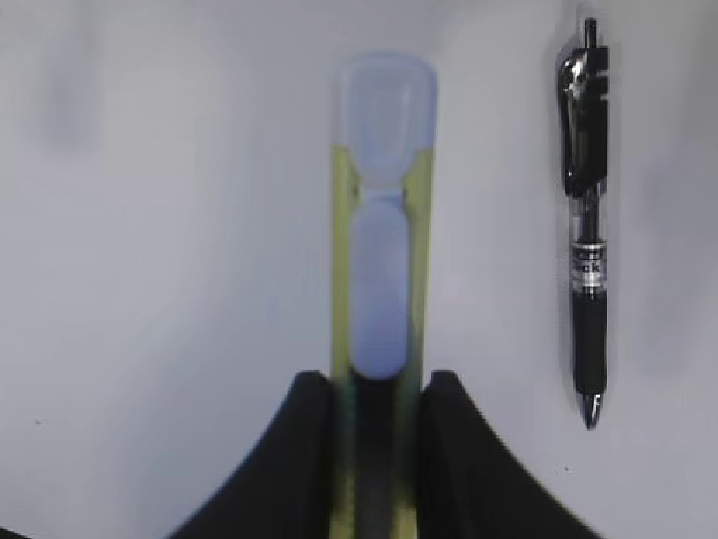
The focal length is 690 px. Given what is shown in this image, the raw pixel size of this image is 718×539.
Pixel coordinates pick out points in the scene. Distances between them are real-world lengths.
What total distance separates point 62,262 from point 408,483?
17.9cm

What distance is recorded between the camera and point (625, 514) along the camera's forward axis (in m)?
0.28

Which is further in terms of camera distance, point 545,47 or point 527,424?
point 527,424

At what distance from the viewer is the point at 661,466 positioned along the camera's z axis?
272 millimetres

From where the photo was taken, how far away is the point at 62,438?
0.27 meters

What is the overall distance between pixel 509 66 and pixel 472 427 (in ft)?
0.54

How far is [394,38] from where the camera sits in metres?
0.23

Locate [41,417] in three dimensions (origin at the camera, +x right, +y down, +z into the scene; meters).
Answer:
(-0.120, 0.056, 0.268)

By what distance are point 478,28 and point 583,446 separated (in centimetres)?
16.2

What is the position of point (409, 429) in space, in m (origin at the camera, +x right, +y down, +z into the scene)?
(0.008, 0.026, 0.113)

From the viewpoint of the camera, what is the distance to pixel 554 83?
22.9cm

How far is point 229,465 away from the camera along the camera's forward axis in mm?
273

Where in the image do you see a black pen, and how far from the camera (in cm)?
(586, 258), 23.7 cm

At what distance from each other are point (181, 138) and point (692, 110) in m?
0.17

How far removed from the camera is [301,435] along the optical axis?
0.10 metres

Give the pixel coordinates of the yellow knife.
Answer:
(382, 216)

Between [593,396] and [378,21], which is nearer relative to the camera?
[378,21]

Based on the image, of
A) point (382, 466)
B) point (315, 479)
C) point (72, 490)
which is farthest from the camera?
point (72, 490)

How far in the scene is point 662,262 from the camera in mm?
248
